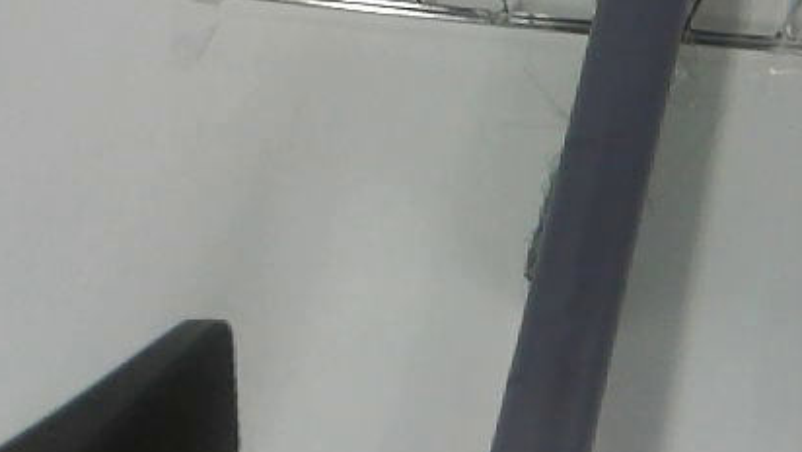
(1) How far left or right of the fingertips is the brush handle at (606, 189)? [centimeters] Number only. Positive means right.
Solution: 2.3
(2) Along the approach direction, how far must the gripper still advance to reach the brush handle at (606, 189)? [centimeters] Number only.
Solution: 15.7
